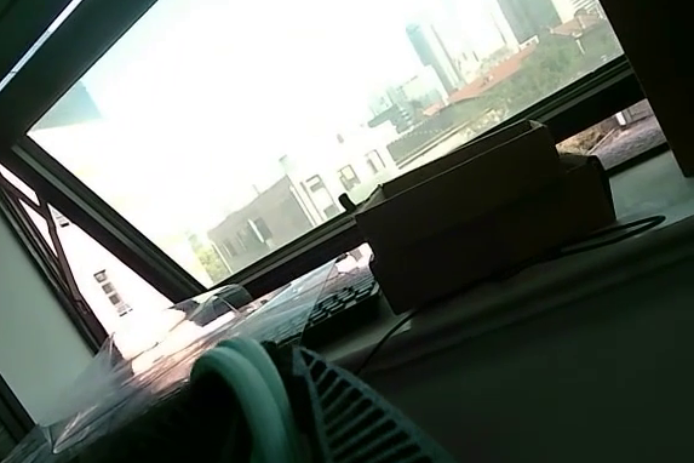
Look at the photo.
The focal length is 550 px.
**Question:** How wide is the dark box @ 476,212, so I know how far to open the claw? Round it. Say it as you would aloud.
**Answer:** Nine centimetres.

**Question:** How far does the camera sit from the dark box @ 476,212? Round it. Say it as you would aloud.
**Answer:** Forty centimetres.

